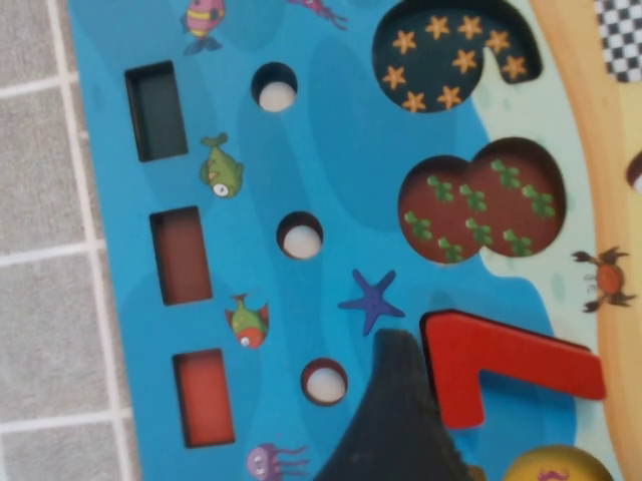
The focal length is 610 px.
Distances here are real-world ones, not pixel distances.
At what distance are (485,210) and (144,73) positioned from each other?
0.105 m

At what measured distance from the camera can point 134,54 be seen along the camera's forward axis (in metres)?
0.180

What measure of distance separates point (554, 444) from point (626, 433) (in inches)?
0.71

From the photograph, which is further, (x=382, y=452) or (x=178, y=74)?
(x=178, y=74)

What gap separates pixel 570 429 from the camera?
0.159m

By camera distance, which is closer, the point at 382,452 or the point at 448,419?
the point at 382,452

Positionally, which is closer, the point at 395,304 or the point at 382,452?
the point at 382,452

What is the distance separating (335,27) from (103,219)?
0.087m

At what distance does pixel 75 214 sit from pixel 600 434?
161 mm

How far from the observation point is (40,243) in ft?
0.620

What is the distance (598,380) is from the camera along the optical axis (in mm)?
153

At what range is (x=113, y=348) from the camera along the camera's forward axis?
0.184m

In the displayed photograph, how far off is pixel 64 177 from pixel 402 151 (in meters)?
0.104

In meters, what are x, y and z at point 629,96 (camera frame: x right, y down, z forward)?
(0.081, -0.039, 0.157)

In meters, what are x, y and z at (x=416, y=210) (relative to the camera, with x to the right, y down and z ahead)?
(0.028, -0.010, 0.169)

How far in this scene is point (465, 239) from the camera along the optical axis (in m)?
0.166

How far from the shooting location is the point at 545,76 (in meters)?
0.160

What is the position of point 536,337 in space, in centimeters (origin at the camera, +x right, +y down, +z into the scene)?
(5.6, 2.3, 15.5)

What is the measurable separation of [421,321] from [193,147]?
0.081 m

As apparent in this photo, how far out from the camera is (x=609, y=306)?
0.517 feet

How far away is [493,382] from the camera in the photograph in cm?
16.2
